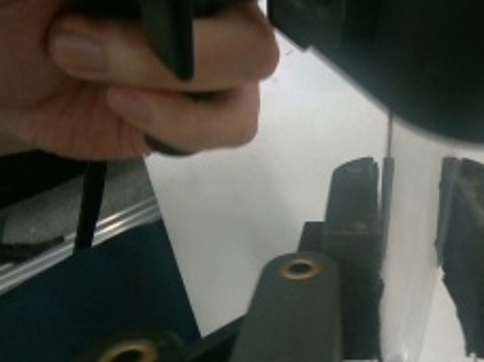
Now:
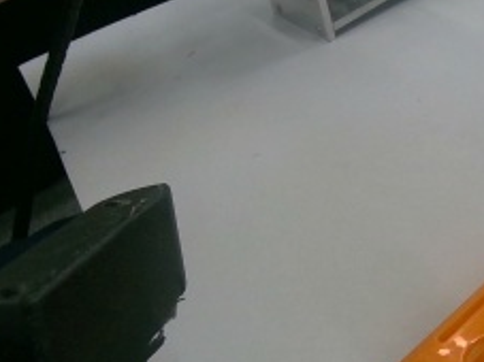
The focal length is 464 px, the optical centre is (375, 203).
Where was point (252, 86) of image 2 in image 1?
[363, 100]
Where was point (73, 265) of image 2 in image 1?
on the gripper
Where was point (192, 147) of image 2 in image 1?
[295, 171]
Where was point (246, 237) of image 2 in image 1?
hidden
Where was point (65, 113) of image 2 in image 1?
hidden
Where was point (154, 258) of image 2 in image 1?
on the gripper
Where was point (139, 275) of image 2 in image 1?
on the gripper
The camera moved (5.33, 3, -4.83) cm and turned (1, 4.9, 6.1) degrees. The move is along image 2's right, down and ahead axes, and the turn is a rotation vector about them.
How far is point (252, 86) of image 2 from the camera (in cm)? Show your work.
Match in image 1: (363, 100)
Lens distortion: small
Without the rotation = (363, 100) rotated by (-1, -4.9, -6.1) degrees = (313, 112)
Disparity in x = 313 - 252 = 61 px
Pixels from centre = 313 - 375 = -62 px
Depth = (focal length × move right - pixels from centre × move ahead) / disparity = (464 × 5.33 - (-62) × (-4.83)) / 61 = (2473.12 - 299.46) / 61 = 2173.66 / 61 = 35.6 cm
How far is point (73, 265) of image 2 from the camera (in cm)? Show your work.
Match in image 1: it moves with the camera, so can't triangulate
Depth ≈ 6.1 cm
